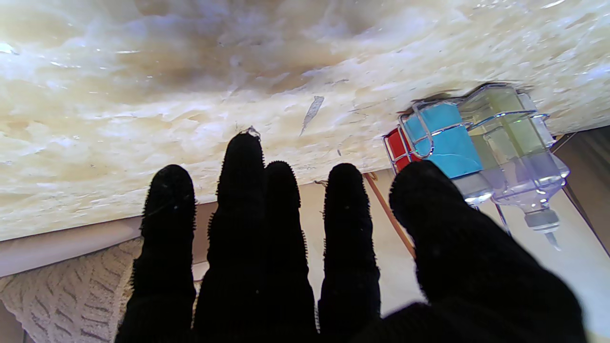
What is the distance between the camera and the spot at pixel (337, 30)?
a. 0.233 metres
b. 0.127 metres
b. 0.127 metres

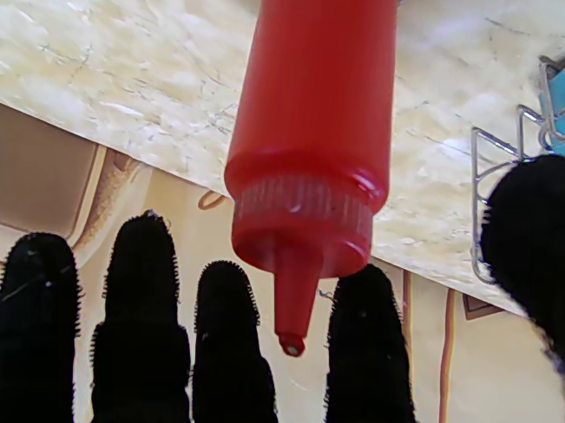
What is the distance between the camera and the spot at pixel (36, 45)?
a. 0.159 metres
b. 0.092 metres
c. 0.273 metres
c. 0.273 metres

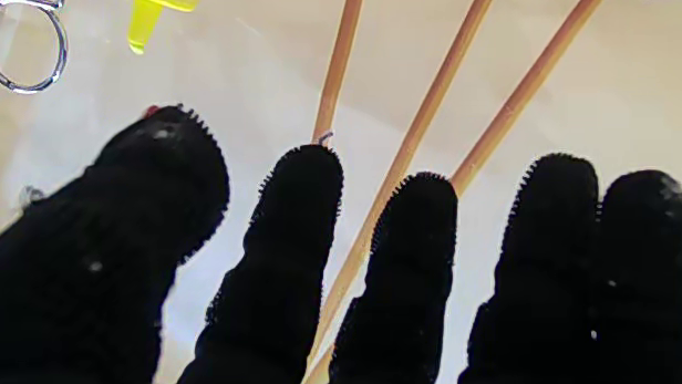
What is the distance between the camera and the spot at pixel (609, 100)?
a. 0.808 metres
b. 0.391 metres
b. 0.391 metres

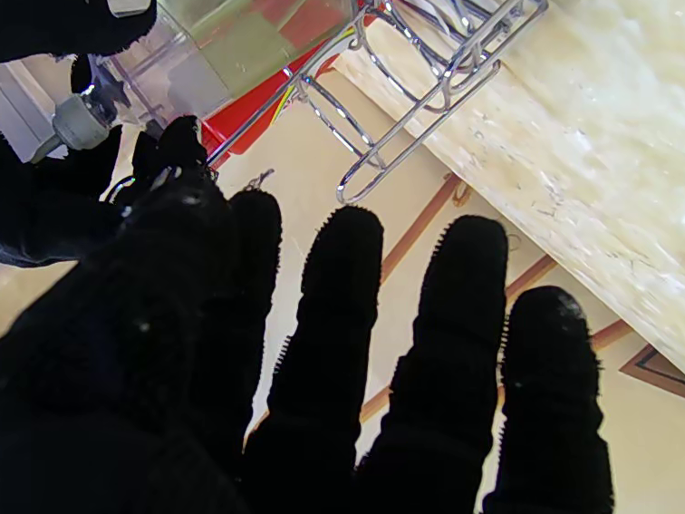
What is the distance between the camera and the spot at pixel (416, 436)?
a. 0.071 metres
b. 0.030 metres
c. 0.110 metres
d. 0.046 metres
c. 0.110 metres

